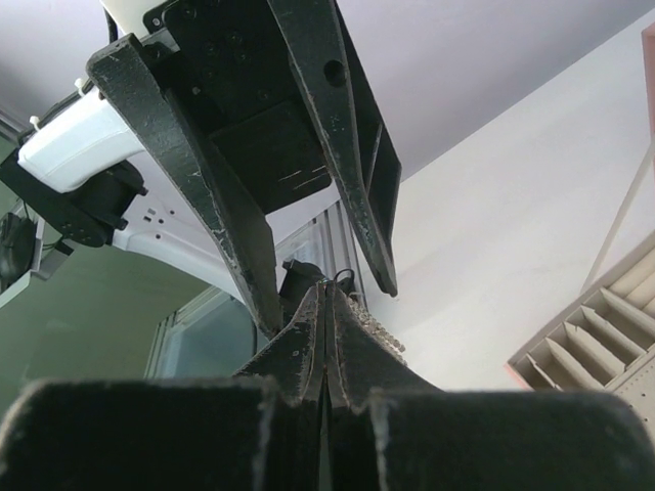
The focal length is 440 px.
Say which is nearer to the lens: point (0, 294) or point (49, 204). Point (49, 204).
From where the camera stands, is point (579, 264) or point (47, 140) closer? Point (47, 140).
If I drew a straight line from point (49, 204) to point (328, 298), how long would it be? Measure in mm. 422 millimeters.
How far away from the viewer does point (113, 291) sit? Measure in mm. 1116 millimeters.
please estimate depth for point (491, 322)
Measure in mm. 499 millimeters.
